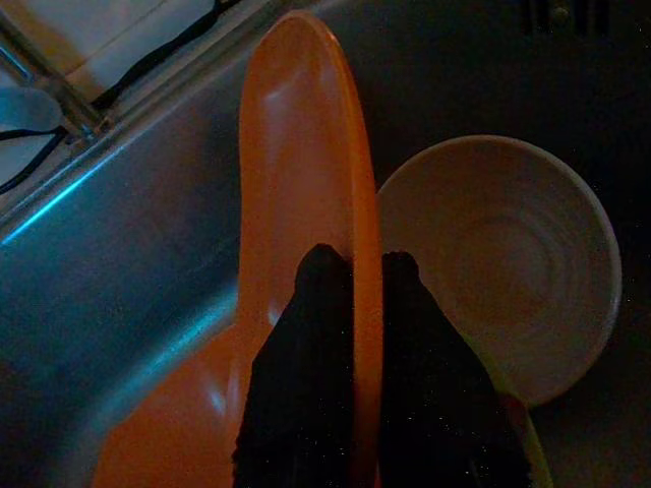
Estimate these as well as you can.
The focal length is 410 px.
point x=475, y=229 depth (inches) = 9.8
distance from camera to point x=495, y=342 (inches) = 9.0
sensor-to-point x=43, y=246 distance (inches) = 10.8
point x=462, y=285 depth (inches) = 9.9
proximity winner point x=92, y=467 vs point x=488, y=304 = point x=488, y=304
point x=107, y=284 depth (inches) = 11.7
